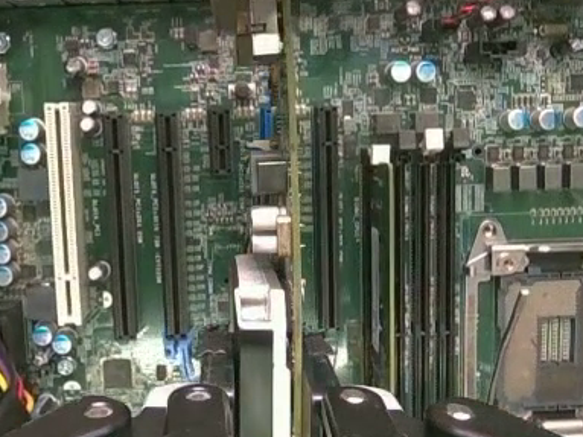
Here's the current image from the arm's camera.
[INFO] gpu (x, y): 264,306
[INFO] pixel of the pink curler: not in this picture
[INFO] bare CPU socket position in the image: 554,328
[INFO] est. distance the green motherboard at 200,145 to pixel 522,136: 13.0 cm
